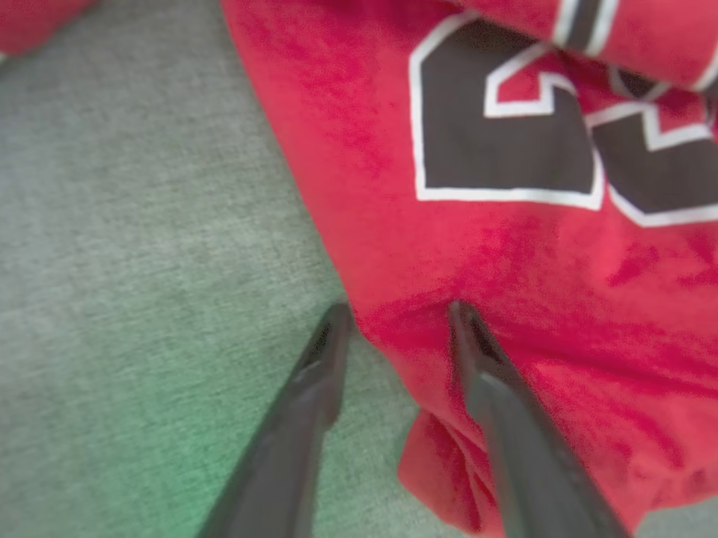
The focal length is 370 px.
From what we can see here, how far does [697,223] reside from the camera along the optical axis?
0.087 metres

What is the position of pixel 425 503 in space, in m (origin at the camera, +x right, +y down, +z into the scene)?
(0.018, 0.065, 0.101)

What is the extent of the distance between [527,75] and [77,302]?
118 millimetres

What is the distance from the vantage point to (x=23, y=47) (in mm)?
80

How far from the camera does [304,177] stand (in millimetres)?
89

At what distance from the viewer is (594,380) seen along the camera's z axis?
9.5 cm

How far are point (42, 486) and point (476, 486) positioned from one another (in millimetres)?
108

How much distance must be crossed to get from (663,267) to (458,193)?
0.061m

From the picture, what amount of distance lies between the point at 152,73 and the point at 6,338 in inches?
2.68

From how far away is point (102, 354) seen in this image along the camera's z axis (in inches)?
3.54

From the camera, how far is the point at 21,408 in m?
0.090

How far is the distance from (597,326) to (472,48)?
0.079 metres

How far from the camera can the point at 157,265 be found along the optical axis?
8.9 cm

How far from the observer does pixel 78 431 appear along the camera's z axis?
0.300 ft

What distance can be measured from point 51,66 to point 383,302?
9.2 centimetres

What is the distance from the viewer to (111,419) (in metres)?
0.092

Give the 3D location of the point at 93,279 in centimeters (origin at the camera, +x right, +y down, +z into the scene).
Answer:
(-5.9, 0.2, 8.8)

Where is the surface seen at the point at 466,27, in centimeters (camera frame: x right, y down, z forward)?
(2.5, -5.8, 8.2)
